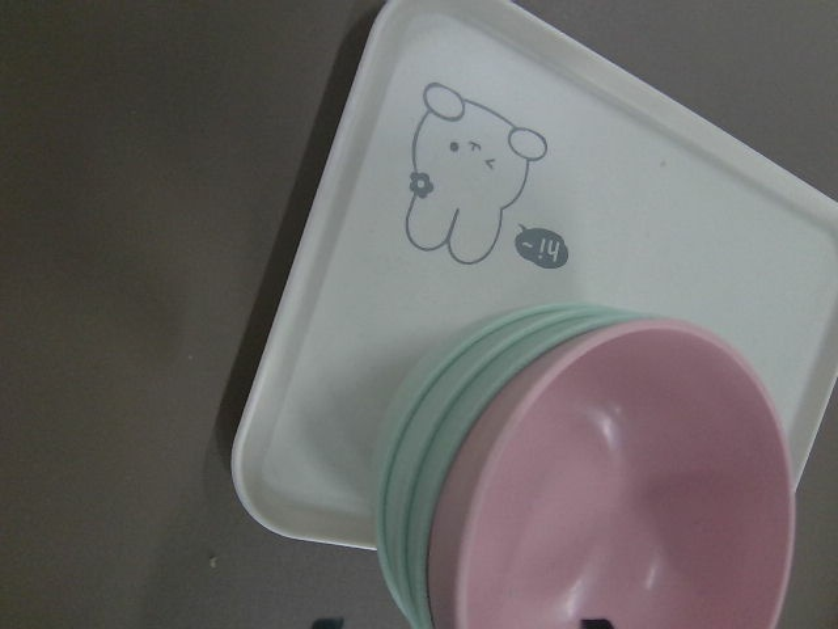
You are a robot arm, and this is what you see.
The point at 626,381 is six centimetres above the table.
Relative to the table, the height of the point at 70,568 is zero centimetres.
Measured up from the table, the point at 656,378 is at seven centimetres.
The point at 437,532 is nine centimetres above the table.
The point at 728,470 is eight centimetres above the table.
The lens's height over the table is twenty-three centimetres.
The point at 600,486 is four centimetres above the table.
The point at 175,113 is zero centimetres above the table.
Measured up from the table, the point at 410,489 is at seven centimetres.
